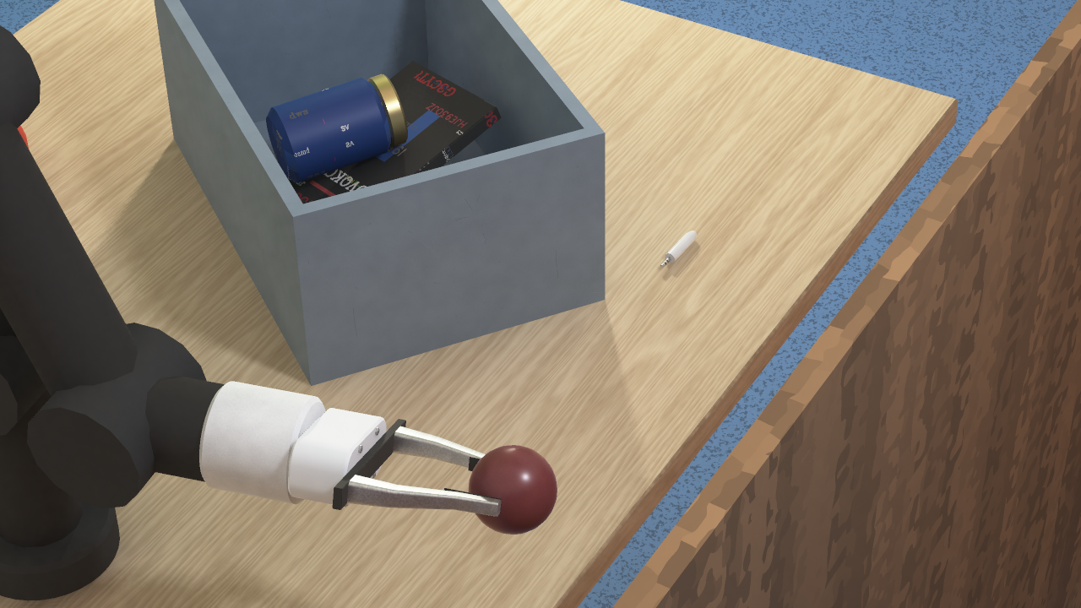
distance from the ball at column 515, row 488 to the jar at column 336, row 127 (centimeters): 55
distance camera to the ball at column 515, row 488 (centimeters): 146
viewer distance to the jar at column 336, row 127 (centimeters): 192
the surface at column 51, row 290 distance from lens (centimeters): 149
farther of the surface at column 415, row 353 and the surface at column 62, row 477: surface at column 415, row 353
